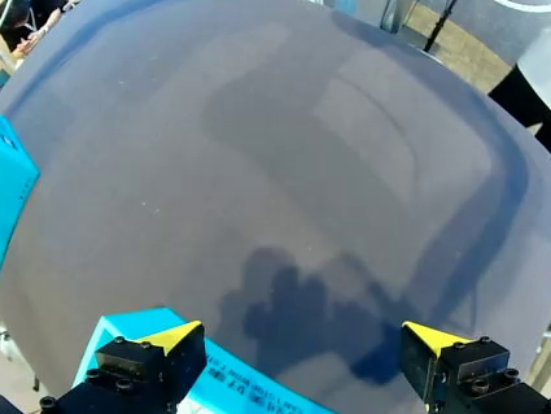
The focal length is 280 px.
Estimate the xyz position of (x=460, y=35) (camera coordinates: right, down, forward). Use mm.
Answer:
(1403, -1399, 1481)

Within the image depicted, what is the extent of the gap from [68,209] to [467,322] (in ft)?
2.224

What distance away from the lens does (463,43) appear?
1.455 m

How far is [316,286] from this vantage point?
0.337m

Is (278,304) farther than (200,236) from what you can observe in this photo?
No

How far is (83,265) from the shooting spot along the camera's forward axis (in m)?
0.357

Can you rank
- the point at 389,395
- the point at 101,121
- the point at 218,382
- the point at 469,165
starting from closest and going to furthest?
the point at 218,382
the point at 389,395
the point at 469,165
the point at 101,121

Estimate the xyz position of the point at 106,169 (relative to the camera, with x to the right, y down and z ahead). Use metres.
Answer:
(-0.287, -0.067, 0.400)

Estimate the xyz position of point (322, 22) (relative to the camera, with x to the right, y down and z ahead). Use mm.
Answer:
(85, -384, 472)

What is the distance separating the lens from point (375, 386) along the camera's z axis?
29.3 centimetres

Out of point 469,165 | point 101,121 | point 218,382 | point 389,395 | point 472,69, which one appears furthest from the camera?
point 472,69

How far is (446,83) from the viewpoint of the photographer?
422mm

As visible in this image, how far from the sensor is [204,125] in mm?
409

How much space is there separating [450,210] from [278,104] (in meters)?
0.314

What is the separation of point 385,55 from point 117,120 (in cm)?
51.5

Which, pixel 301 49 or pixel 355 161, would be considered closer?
pixel 355 161

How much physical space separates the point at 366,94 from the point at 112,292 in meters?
0.509

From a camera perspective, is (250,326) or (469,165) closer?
(250,326)

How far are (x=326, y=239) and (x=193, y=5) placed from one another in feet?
2.032

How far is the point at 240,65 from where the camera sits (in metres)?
0.441

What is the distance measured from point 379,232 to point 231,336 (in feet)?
0.788

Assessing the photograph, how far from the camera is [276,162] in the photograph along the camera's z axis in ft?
1.263

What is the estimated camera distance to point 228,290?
340mm
